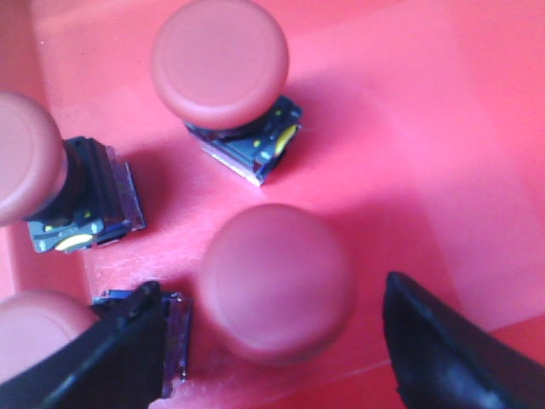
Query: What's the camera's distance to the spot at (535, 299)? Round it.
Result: 0.17 m
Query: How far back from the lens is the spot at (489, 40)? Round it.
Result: 0.19 m
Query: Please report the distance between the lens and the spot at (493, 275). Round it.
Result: 0.17 m
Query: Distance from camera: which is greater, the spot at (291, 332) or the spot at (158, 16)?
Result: The spot at (158, 16)
